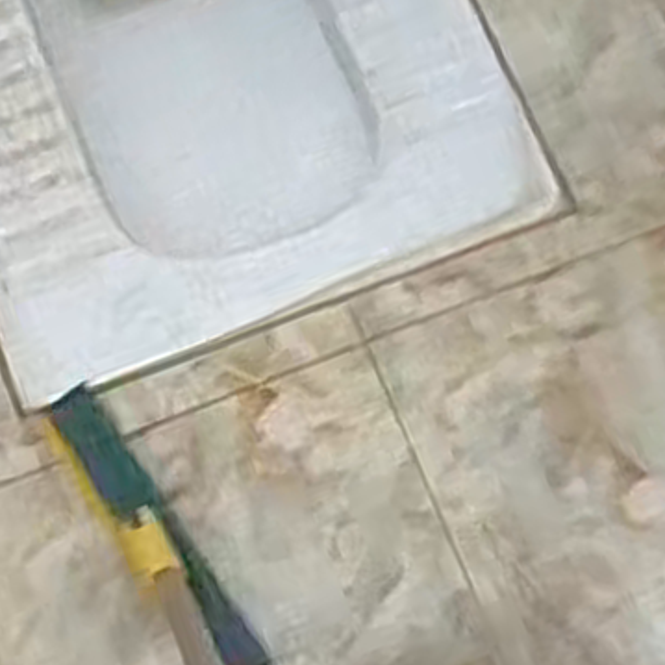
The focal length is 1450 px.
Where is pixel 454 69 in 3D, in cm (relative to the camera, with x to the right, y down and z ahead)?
(9.0, -19.5, 107.1)

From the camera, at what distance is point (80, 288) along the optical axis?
1.009 meters

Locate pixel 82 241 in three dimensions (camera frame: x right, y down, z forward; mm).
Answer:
(-178, -65, 1027)

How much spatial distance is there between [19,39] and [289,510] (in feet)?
1.326

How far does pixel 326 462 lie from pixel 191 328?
132mm

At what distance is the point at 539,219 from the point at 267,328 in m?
0.208

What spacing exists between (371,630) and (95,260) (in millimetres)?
320

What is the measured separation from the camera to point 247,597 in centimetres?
94.5

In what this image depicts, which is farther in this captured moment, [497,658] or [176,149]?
[176,149]

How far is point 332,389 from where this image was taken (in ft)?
3.210

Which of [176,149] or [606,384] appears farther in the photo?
[176,149]

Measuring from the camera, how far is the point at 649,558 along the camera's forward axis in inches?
38.09

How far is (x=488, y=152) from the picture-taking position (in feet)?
3.440

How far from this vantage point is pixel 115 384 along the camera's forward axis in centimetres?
97.0

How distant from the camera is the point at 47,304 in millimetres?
1001

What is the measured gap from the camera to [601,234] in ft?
3.346

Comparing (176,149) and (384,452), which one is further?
(176,149)

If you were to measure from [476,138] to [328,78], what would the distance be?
5.07 inches

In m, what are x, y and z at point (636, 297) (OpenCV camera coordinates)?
(0.209, -0.025, 1.010)

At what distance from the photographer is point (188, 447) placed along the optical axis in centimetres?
96.6

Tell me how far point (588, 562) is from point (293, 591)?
7.52 inches
